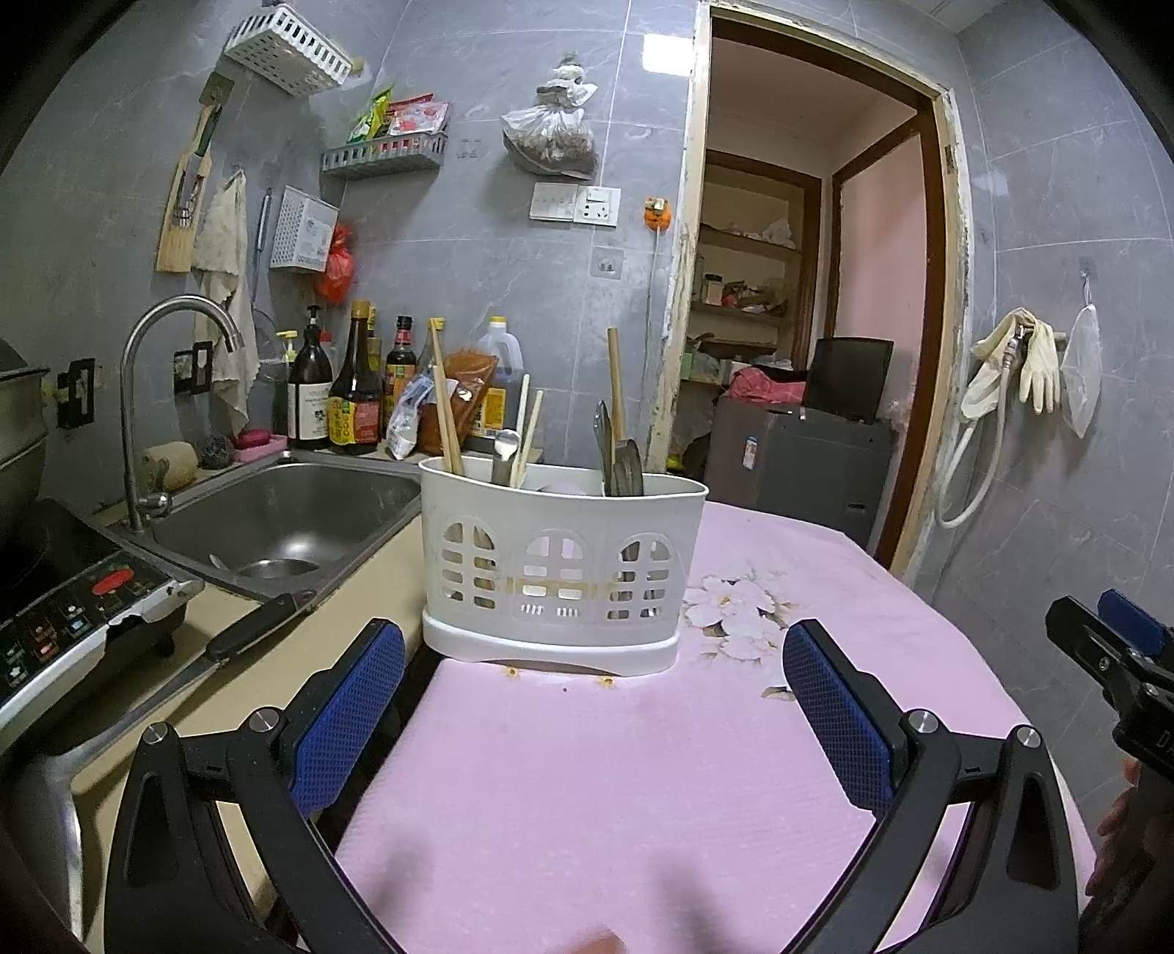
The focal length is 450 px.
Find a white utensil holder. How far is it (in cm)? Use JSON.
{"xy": [532, 577], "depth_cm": 27.0}
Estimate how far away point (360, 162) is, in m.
0.632
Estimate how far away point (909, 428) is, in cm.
96.7
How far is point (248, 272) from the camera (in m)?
0.550
